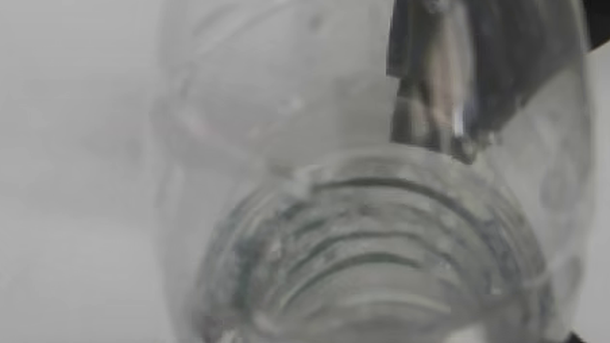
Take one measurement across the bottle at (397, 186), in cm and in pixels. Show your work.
Physical span ≈ 15.3 cm
Edge pixels: (157, 186), (591, 186)
Apparent span = 591 − 157 = 434 px
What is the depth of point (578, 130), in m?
0.26
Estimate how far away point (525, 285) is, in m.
0.20
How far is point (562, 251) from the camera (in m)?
0.21
